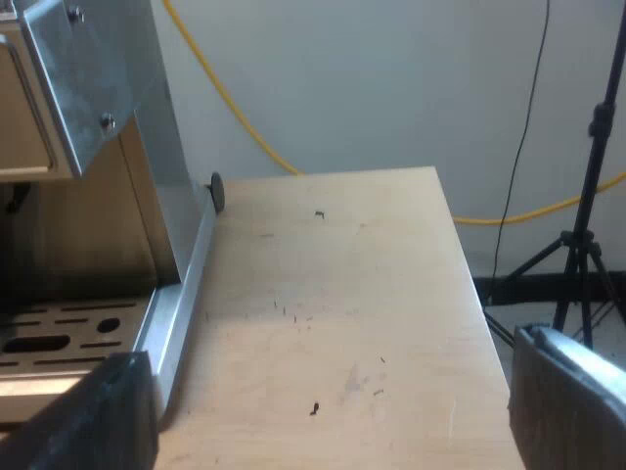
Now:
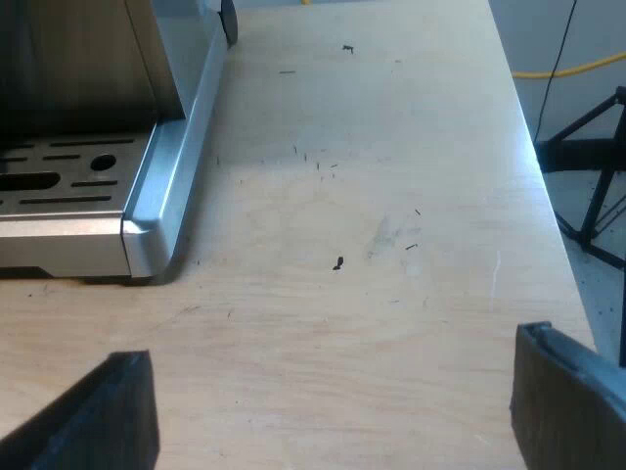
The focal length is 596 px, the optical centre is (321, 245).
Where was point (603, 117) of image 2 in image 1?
[552, 257]
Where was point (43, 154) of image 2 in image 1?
[55, 318]
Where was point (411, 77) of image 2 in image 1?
[373, 239]
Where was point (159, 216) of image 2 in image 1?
[158, 371]
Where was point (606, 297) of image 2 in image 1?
hidden
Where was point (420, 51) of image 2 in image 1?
[380, 216]
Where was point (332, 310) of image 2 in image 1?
[309, 454]
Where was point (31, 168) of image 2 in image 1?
[45, 331]
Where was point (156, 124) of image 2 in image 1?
[156, 289]
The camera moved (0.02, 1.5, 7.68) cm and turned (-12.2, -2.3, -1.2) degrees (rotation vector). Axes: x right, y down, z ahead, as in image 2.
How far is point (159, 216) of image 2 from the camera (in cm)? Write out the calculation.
Match in image 1: (158, 371)
Lens distortion: small
Corrected for the turn = (158, 371) rotated by (12.2, 2.3, 1.2) degrees = (185, 239)
Shift in x = 185 − 159 = 26 px
Pixels from centre = 185 − 321 = -136 px
Depth = (focal length × move right − pixels from centre × move ahead) ÷ shift = (596 × 0.02 − (-136) × 7.68) ÷ 26 = (11.92 − (-1044.48)) ÷ 26 = 1056.4 ÷ 26 = 40.6 cm
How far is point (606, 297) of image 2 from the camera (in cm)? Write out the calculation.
Match in image 1: hidden, so can't triangulate
Estimated depth ≈ 129.5 cm
